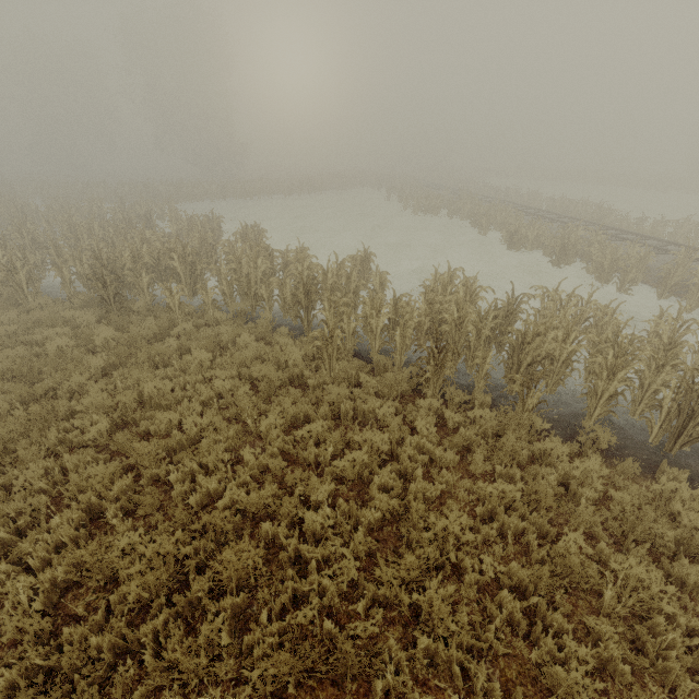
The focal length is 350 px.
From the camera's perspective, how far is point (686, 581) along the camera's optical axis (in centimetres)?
433

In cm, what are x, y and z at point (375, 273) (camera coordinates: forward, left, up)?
(1218, -89, 265)

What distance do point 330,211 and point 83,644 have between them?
3118cm

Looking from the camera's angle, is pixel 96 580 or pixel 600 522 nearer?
pixel 96 580

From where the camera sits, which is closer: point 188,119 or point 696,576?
point 696,576

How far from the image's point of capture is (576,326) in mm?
9883

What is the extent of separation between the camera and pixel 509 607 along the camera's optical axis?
13.2 ft

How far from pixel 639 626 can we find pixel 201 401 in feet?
24.4

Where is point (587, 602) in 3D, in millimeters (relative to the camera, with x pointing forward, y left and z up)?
(4305, -2926, -3114)

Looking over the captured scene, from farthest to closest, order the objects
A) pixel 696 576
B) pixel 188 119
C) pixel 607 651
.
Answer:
pixel 188 119, pixel 696 576, pixel 607 651

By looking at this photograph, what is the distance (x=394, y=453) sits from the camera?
245 inches

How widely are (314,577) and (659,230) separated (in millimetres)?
24806

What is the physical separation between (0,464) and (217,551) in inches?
163

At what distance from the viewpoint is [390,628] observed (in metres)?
4.07

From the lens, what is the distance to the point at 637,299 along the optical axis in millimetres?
13484

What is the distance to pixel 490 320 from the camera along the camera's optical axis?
8.16 m

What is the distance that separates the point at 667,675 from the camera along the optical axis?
143 inches

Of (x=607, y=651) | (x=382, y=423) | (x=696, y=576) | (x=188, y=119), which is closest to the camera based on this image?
(x=607, y=651)

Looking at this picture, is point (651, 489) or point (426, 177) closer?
point (651, 489)

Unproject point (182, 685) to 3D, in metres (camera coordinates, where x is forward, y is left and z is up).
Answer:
(3.64, 1.73, -3.50)

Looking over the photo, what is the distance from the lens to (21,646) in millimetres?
3920
